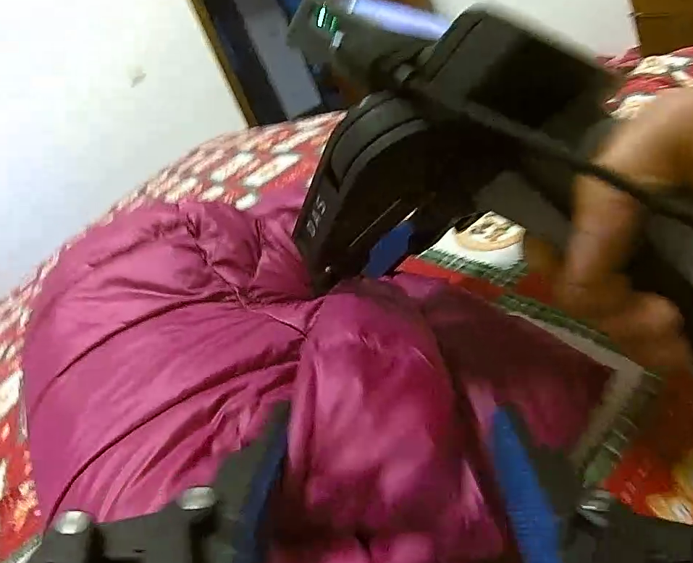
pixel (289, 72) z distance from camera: 4.09 metres
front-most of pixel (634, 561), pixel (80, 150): Pixel (634, 561)
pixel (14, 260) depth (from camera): 1.77 metres
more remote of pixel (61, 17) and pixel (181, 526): Pixel (61, 17)
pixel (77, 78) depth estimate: 1.78 metres
